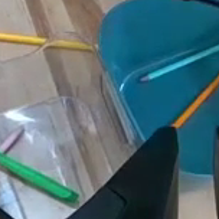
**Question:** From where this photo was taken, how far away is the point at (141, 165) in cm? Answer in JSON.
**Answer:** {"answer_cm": 8.3}

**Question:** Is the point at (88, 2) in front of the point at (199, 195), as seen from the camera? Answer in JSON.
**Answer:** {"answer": false}

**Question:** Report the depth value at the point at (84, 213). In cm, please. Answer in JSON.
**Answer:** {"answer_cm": 6.7}

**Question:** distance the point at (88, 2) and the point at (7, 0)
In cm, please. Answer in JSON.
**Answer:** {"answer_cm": 10.0}

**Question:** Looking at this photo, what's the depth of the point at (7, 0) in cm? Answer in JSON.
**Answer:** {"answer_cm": 59.0}

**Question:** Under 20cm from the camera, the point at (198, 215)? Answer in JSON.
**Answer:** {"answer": false}

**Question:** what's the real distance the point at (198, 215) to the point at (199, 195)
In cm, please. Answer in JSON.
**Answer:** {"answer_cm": 2.1}

